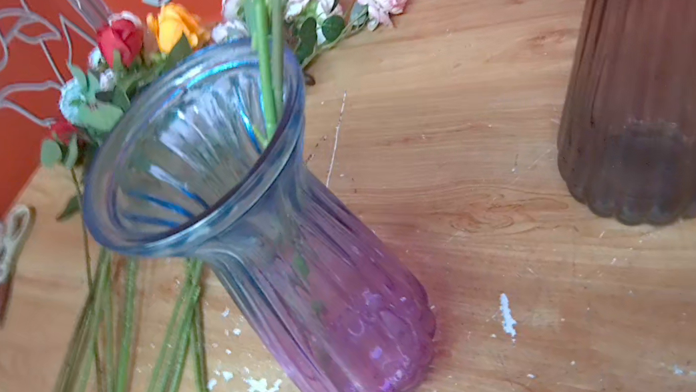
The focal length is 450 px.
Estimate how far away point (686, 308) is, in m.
0.263
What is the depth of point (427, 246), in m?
0.358
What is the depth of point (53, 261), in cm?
57.2
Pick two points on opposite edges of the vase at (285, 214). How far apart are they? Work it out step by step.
Physical size ≈ 21.4 cm
Edges: (134, 102), (434, 325)
Size in the image = √((434 - 134)² + (325 - 102)²) = 374 px
